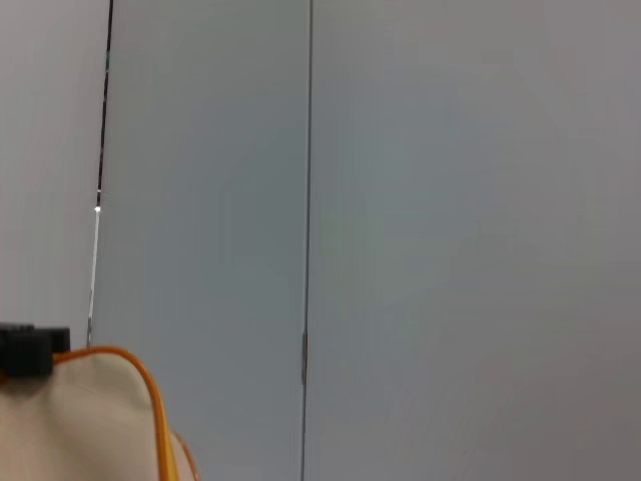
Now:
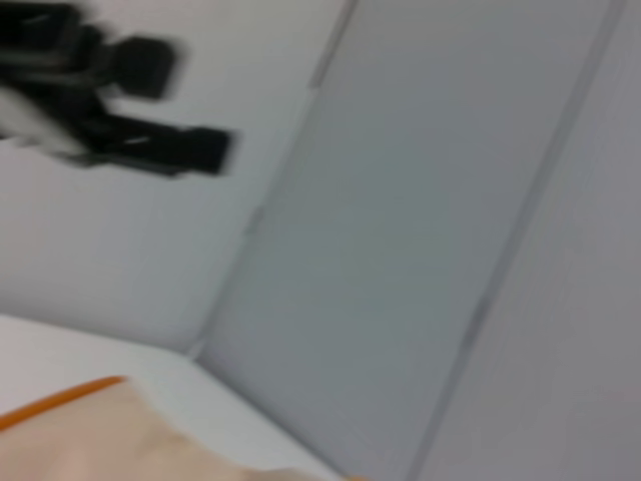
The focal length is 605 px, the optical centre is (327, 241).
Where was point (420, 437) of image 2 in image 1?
out of view
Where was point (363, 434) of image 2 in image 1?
out of view
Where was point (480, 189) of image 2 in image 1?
[267, 241]
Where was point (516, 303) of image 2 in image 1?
[325, 333]
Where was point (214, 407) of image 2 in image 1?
out of view
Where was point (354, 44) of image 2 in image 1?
[125, 139]
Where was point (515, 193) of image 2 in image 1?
[295, 236]
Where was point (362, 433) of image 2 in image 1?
out of view
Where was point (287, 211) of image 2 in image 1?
[116, 317]
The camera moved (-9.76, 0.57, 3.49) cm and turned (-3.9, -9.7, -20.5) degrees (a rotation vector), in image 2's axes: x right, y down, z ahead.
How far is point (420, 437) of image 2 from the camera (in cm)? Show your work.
Match in image 1: out of view, so can't triangulate
Estimated depth ~ 56.1 cm
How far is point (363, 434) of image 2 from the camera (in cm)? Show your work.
Match in image 1: out of view, so can't triangulate
Estimated depth ~ 60.5 cm
